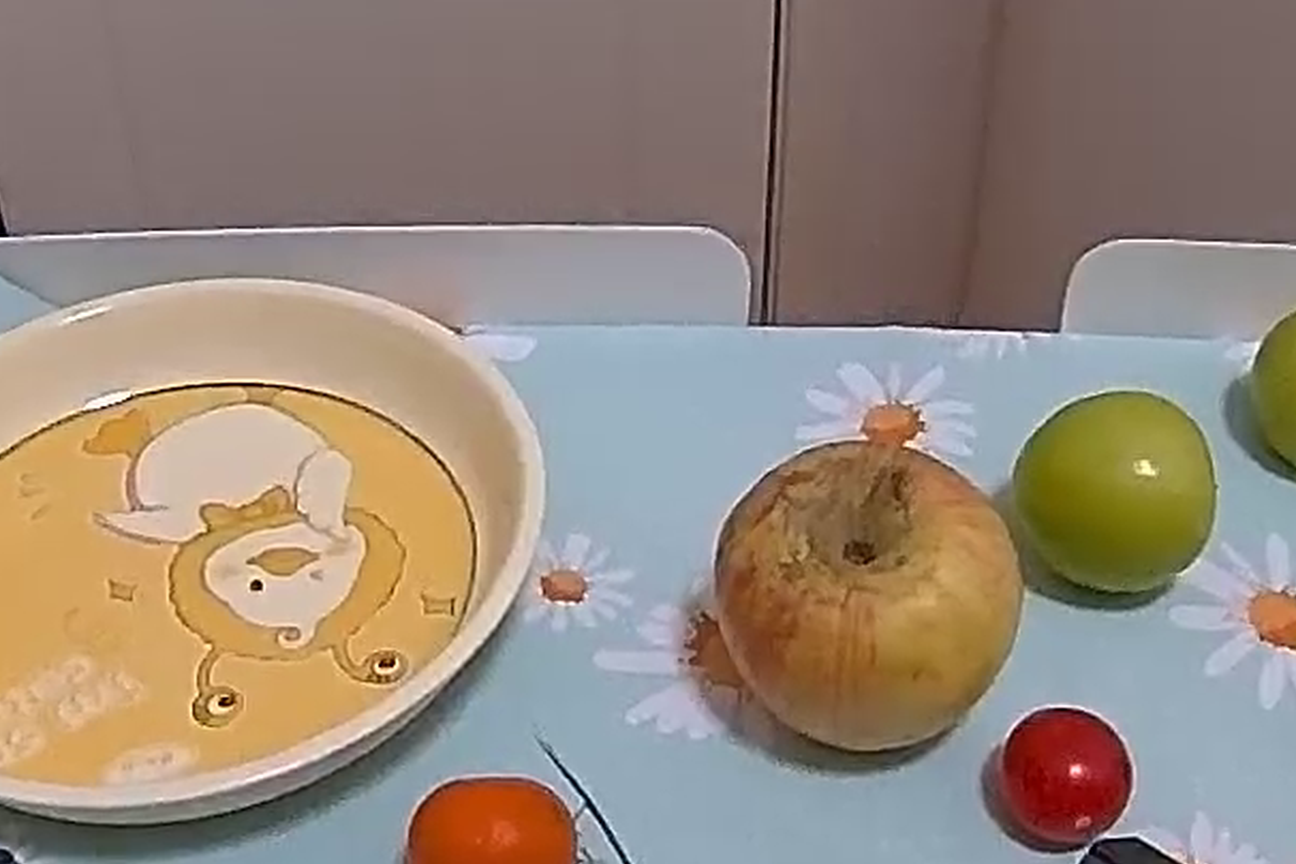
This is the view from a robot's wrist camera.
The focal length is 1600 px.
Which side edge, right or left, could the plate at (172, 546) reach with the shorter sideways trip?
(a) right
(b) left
(b) left

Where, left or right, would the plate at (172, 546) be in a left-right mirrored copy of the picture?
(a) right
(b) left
(a) right

